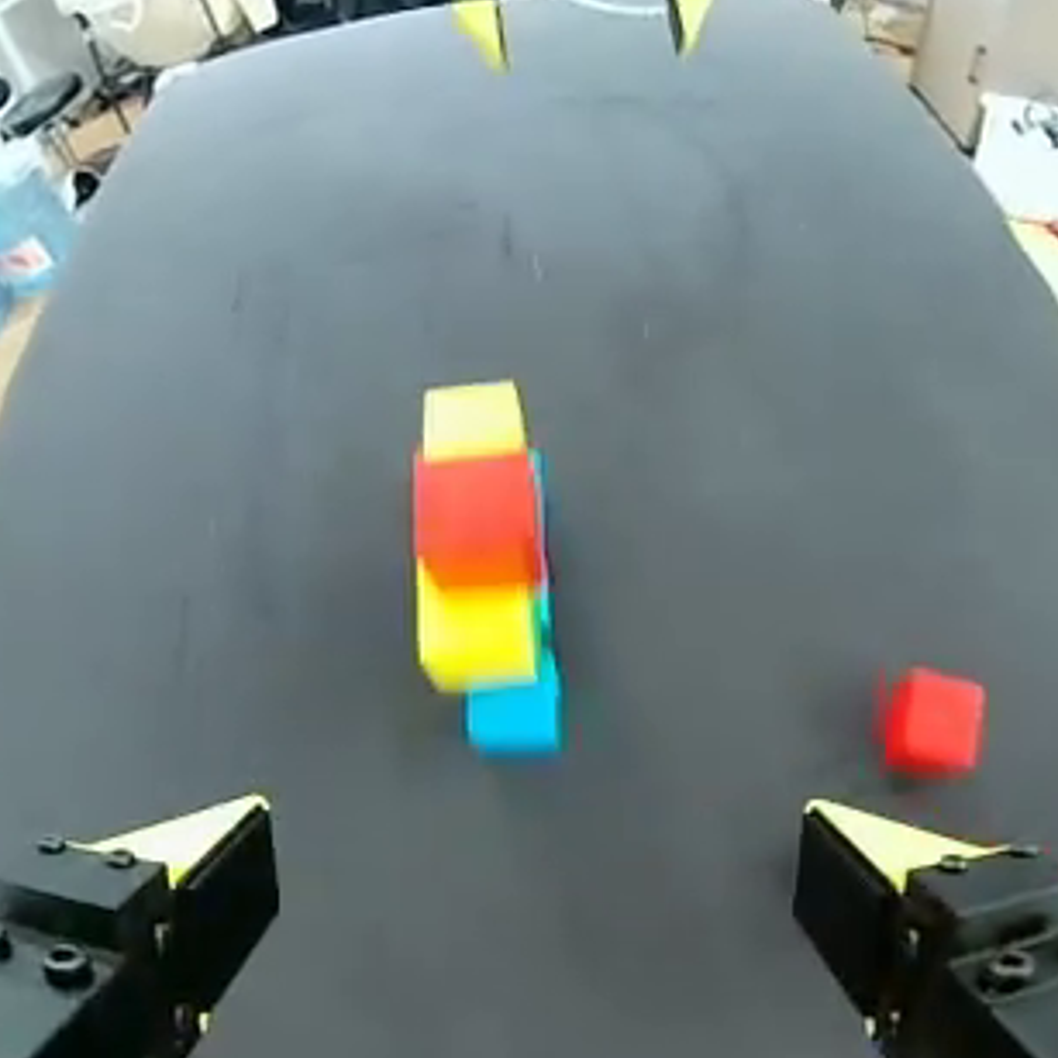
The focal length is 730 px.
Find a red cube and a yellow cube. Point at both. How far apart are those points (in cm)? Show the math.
Red cube: pixel (473, 497), depth ≈ 18.4 cm
Yellow cube: pixel (473, 632), depth ≈ 19.9 cm
Difference in the image plane ≈ 3.6 cm
Depth difference = 19.9 - 18.4 = 1.5 cm
Distance = sqrt(difference in the image plane^2 + depth difference^2) = sqrt(3.6^2 + 1.5^2) = 3.9 cm
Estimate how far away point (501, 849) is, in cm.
25.5
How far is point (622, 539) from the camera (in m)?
0.306
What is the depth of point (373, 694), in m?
0.285
